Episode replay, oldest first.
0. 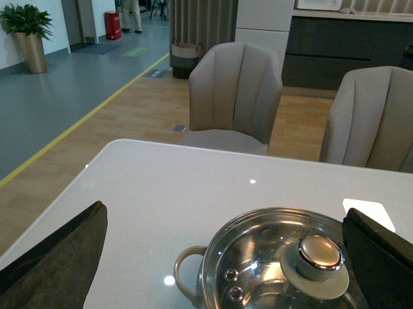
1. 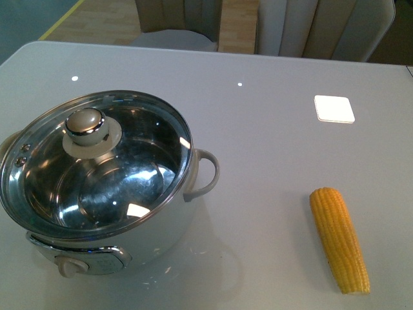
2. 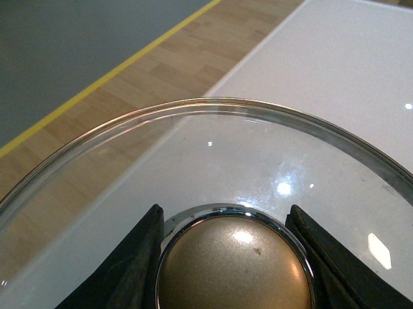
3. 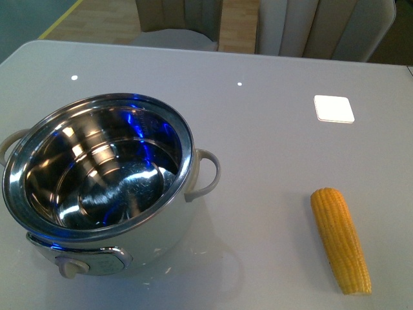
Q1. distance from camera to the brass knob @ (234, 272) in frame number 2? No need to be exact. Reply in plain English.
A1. It's 0.08 m away.

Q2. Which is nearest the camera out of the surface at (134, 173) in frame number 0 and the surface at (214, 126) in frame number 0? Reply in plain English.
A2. Pretty sure it's the surface at (134, 173) in frame number 0.

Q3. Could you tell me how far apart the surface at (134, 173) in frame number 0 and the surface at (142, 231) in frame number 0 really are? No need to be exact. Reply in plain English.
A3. Best guess: 0.20 m.

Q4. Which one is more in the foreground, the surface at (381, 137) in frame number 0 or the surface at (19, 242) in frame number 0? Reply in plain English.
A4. The surface at (19, 242) in frame number 0 is nearer.

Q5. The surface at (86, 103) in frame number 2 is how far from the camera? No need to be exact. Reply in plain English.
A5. It's 1.54 m away.

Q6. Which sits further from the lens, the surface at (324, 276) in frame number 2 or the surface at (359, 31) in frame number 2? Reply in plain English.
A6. The surface at (359, 31) in frame number 2 is deeper.

